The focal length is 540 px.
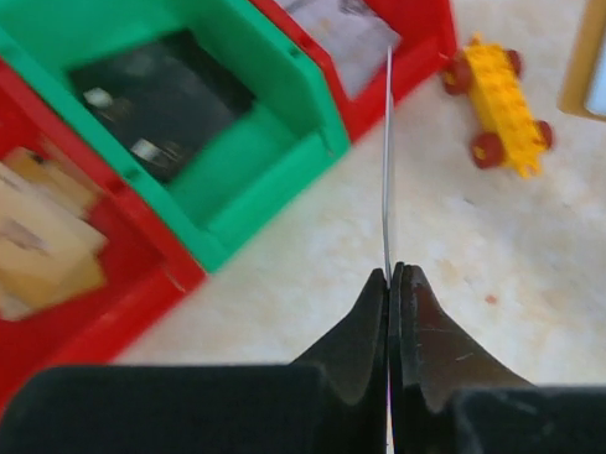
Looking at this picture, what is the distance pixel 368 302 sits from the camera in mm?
114

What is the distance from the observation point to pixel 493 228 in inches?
15.10

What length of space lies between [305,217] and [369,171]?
5.9cm

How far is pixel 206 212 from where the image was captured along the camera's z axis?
14.20 inches

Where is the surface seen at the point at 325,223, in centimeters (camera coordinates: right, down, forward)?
(1.7, -0.3, 37.1)

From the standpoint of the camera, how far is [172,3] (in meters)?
0.375

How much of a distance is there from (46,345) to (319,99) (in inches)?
8.24

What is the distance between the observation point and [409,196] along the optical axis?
38.3 cm

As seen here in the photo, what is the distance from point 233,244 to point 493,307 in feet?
0.611

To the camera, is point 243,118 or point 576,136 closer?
point 243,118

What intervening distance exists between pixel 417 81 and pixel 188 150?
16.4 centimetres

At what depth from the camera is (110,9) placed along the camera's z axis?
0.357 meters

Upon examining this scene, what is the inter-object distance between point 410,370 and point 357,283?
0.286 metres

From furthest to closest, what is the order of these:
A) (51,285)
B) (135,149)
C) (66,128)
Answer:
(135,149) > (51,285) > (66,128)

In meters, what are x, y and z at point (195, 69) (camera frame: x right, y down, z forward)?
(-0.072, -0.108, 0.381)

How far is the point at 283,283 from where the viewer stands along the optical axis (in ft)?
1.175

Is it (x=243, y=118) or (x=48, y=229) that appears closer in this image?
(x=48, y=229)

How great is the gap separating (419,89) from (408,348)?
35.1 centimetres

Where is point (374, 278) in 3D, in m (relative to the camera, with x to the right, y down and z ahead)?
(0.018, 0.013, 0.131)

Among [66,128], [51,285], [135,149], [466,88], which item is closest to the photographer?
[66,128]

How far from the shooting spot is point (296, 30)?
316 mm

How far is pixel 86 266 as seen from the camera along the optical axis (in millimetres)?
343
